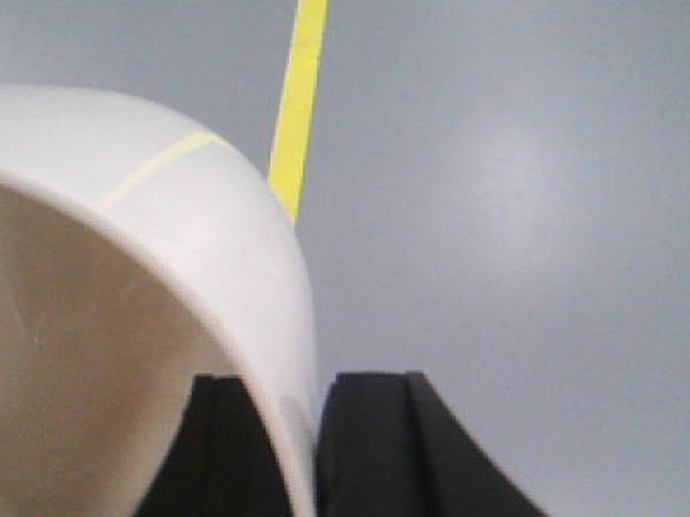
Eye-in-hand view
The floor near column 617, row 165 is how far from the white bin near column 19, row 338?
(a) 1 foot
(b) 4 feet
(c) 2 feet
(b) 4 feet
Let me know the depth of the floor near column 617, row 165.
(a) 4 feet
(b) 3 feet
(a) 4 feet
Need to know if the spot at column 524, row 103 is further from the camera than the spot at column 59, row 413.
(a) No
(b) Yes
(b) Yes
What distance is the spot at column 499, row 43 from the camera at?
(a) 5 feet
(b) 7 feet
(a) 5 feet
